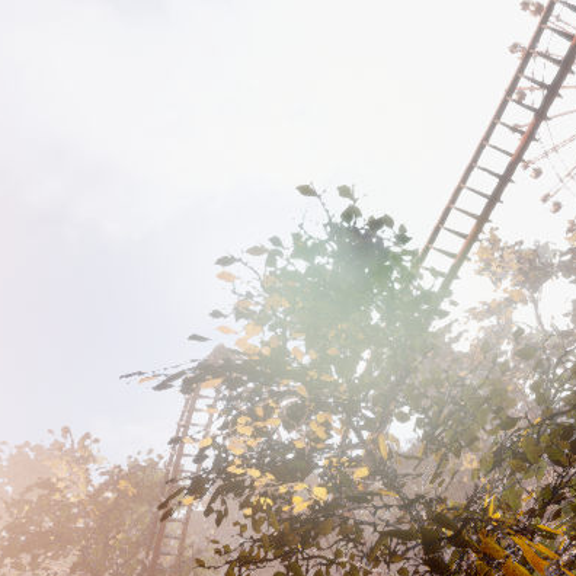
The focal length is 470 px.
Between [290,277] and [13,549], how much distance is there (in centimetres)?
3573

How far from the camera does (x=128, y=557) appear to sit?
119 feet

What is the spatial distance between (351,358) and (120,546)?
108ft

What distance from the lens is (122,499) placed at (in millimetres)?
39328

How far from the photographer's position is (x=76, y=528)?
1609 inches

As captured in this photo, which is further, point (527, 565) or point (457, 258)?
point (457, 258)

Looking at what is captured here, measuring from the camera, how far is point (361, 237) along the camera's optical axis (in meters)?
4.98

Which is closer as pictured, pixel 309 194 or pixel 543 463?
pixel 309 194

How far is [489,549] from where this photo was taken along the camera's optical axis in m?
2.77

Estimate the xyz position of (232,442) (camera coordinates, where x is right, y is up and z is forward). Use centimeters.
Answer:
(-54, -161, 547)

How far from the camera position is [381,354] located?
5.17 metres

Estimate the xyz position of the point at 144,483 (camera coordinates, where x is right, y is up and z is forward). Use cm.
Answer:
(-1048, -1451, 4036)

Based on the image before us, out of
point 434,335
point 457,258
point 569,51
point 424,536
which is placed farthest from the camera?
point 457,258

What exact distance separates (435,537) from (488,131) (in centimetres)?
1622

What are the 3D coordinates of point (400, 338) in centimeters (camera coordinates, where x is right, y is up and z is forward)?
(134, -55, 542)

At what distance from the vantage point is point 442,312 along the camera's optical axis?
197 inches

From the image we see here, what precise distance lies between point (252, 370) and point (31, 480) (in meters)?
85.1

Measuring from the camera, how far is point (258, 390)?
515cm

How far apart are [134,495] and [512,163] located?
34342 millimetres

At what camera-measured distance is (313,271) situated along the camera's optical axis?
196 inches

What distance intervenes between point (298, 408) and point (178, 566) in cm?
3182

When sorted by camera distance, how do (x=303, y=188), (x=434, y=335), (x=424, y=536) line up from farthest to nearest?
(x=434, y=335) > (x=303, y=188) > (x=424, y=536)

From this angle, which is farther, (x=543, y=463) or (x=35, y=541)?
(x=35, y=541)
